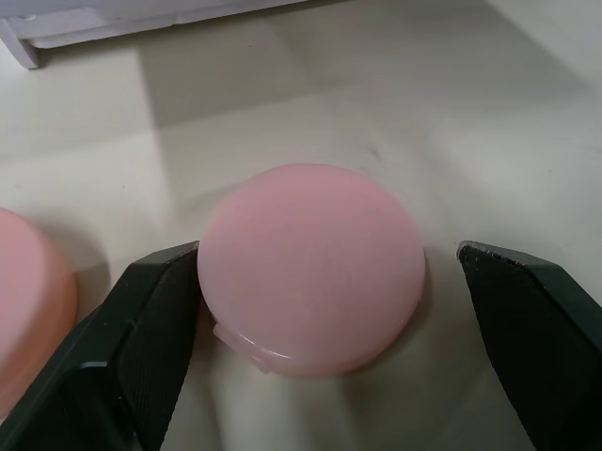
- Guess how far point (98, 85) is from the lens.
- 14.7 cm
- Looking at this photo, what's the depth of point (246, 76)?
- 15.1 cm
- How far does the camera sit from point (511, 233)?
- 10.9 cm
